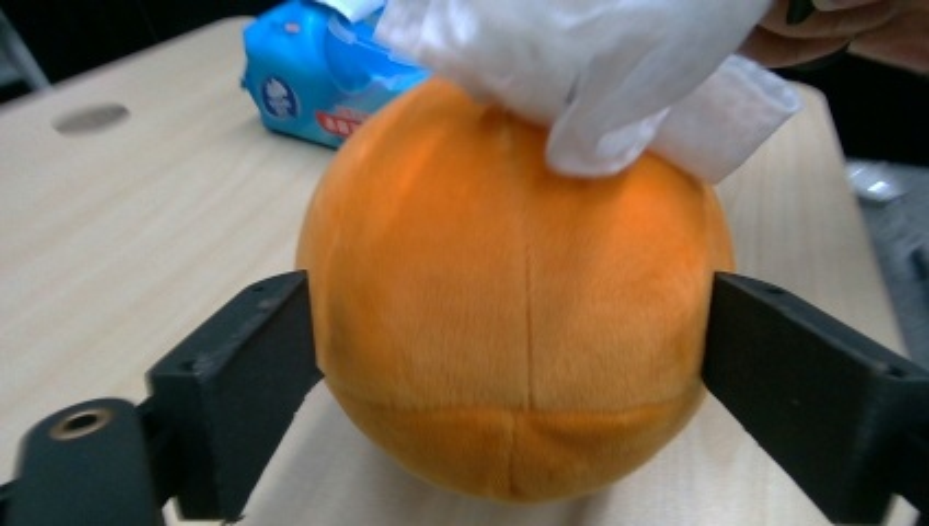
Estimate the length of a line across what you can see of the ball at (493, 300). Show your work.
Real size ≈ 8.5 cm
Edges: (302, 233), (701, 374)
Size in pixels = √((701 - 302)² + (374 - 233)²) = 423 px
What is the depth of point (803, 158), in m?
0.302
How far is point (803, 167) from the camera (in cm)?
29.5
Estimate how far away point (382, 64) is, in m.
0.268
